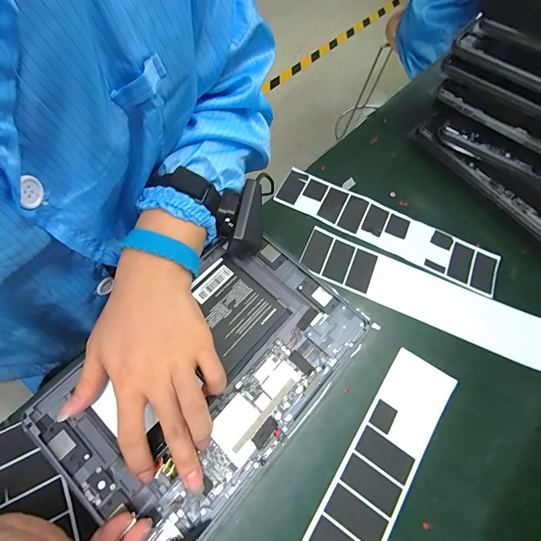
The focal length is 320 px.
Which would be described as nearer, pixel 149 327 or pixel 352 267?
pixel 149 327

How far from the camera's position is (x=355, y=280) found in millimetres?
350

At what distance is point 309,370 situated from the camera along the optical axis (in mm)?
284

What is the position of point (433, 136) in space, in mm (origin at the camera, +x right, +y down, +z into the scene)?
(205, -170, 405)

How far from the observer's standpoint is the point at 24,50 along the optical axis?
0.527 feet

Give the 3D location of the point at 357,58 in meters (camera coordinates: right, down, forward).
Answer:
(0.432, -1.049, 1.585)

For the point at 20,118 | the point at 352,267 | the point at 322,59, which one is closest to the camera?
the point at 20,118

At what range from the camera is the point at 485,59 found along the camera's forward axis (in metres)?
0.320

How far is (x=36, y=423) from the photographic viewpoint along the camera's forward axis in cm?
25.1

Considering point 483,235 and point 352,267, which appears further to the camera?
point 483,235

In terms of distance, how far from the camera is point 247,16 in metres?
0.271

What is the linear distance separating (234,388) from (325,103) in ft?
5.282

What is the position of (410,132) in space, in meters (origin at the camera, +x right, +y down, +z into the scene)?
(0.183, -0.182, 0.421)

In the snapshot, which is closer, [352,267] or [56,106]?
[56,106]

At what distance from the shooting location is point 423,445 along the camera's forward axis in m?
0.290

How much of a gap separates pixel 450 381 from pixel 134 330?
289 mm

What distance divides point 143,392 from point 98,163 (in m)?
0.164

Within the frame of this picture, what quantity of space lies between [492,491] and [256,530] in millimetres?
200

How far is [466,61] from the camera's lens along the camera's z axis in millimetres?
336

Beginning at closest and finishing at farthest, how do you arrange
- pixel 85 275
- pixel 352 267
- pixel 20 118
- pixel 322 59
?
pixel 20 118 < pixel 85 275 < pixel 352 267 < pixel 322 59

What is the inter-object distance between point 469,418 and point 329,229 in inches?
9.02

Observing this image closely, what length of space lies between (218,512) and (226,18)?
1.238 ft

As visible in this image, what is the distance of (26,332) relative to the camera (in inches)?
10.61
